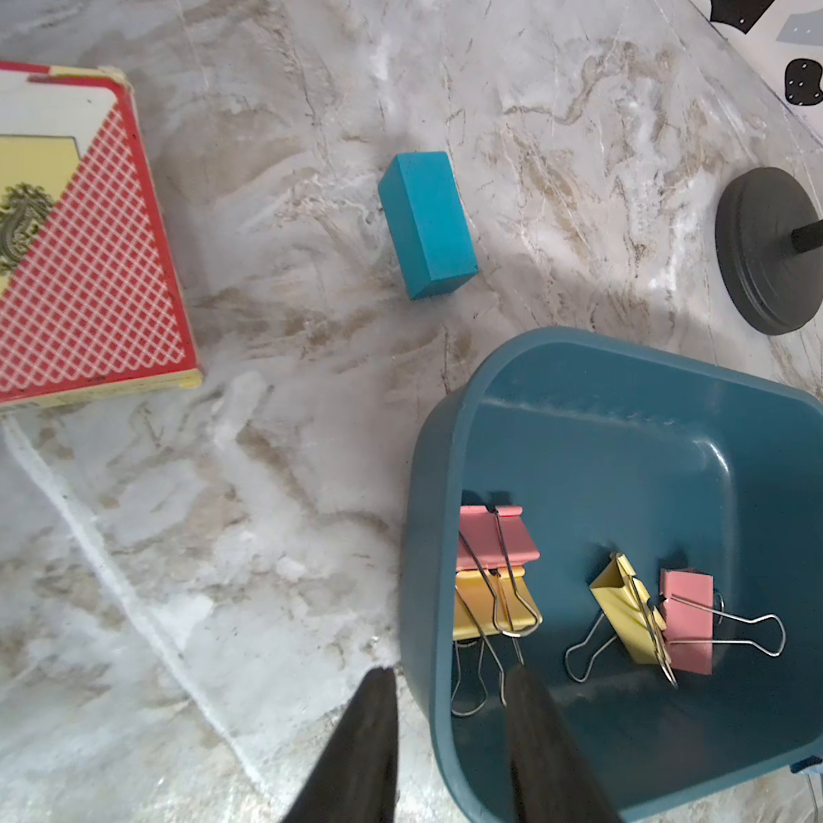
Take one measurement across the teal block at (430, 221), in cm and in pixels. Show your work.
True span ≈ 3.3 cm
Endpoints: (391, 233), (464, 212)
Span in pixels = sqrt((464 - 391)^2 + (233 - 212)^2) = 76 px
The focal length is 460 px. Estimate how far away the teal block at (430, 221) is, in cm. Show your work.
Depth = focal length * true span / span in pixels = 460 * 3.3 / 76 = 20.0 cm
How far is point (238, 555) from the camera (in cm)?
17.4
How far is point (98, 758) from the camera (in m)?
0.151
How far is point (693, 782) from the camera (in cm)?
19.8
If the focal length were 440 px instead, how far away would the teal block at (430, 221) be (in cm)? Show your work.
Depth = focal length * true span / span in pixels = 440 * 3.3 / 76 = 19.1 cm
